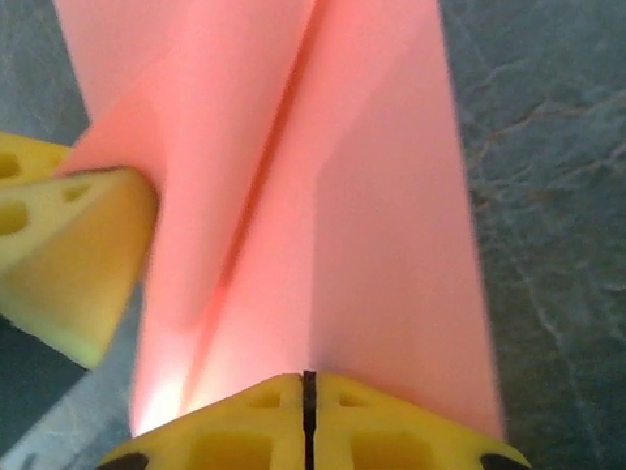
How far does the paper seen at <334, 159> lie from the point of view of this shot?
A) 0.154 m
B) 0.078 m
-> B)
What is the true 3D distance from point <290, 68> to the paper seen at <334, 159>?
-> 0.016 m
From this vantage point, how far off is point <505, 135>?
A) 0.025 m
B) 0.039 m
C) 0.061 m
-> C)
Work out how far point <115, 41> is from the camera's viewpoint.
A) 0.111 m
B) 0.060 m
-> A)
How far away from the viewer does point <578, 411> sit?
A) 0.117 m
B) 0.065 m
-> B)
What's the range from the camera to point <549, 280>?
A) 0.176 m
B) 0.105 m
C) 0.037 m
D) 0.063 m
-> D)
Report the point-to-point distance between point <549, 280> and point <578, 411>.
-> 0.018 m
